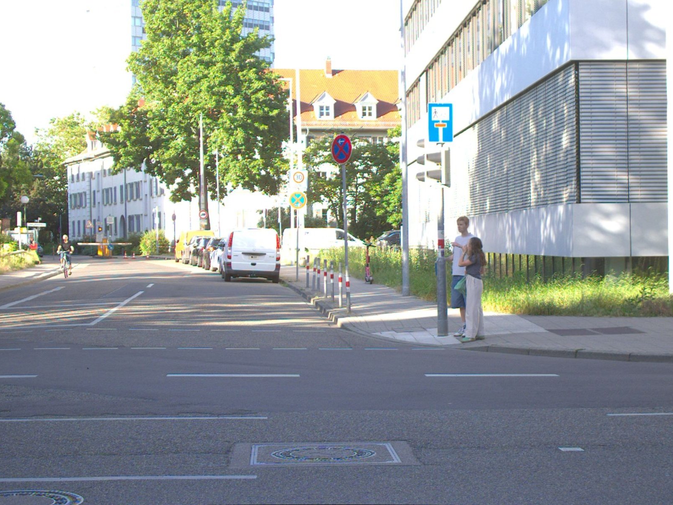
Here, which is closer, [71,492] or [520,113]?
[71,492]

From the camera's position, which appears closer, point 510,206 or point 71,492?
point 71,492

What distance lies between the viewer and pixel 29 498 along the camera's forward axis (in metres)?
8.53

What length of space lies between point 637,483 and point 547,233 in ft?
89.9

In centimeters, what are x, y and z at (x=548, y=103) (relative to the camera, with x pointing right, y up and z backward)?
(539, 376, -3674)

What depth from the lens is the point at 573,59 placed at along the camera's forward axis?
3257 cm

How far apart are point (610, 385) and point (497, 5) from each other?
3235cm

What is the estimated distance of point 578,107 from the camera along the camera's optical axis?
3270 centimetres

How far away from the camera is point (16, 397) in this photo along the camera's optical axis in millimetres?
14025

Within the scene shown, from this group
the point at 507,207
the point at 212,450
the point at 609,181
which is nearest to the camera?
the point at 212,450

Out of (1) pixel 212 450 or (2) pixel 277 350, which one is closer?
(1) pixel 212 450

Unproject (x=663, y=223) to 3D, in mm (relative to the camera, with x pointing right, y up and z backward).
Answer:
(7128, 632, -31452)

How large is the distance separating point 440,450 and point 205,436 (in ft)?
6.39

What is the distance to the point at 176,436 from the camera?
11272mm

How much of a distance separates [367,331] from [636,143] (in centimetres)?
980

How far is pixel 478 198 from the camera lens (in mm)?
51425

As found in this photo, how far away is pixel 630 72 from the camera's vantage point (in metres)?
31.5

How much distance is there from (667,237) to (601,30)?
4690 millimetres

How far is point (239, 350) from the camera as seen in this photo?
20458mm

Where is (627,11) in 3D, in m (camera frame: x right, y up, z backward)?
(6.32, 5.19, -31.36)

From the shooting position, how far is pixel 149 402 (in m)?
13.6

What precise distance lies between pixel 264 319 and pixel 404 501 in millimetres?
20112

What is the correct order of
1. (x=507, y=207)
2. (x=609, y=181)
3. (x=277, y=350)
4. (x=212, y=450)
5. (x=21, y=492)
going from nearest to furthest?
(x=21, y=492) → (x=212, y=450) → (x=277, y=350) → (x=609, y=181) → (x=507, y=207)
